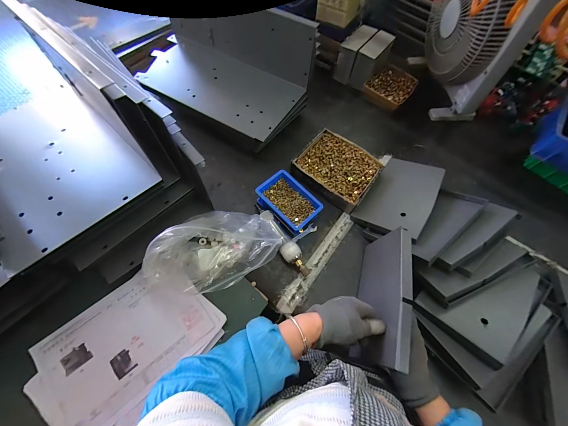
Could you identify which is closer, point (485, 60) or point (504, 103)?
point (485, 60)

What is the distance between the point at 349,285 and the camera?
55.8cm

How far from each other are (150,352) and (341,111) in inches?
34.57

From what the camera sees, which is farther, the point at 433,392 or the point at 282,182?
the point at 282,182

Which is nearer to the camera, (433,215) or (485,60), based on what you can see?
(433,215)

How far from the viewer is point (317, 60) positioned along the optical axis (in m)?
0.93

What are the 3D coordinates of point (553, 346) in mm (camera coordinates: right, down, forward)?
(565, 280, 513)

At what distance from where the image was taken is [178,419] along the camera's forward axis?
0.676 feet

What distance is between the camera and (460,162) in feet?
2.71

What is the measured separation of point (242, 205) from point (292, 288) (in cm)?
24.6

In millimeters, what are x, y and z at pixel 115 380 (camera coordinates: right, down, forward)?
(-313, 311, 454)

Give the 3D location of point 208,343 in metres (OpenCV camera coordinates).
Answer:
(-0.151, 0.259, 0.486)

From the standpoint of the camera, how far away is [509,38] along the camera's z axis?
661 mm

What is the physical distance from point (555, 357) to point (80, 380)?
37.01 inches

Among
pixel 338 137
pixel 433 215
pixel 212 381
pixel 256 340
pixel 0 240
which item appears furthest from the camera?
pixel 338 137

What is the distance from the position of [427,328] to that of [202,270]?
478 mm

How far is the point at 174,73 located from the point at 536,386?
1197mm

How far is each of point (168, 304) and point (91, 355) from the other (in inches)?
6.15

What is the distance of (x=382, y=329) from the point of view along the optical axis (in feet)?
1.34

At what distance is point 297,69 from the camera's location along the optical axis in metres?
0.73

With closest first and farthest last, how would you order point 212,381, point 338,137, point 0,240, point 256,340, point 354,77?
point 212,381, point 256,340, point 0,240, point 338,137, point 354,77

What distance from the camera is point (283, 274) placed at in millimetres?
572

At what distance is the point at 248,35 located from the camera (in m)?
0.75
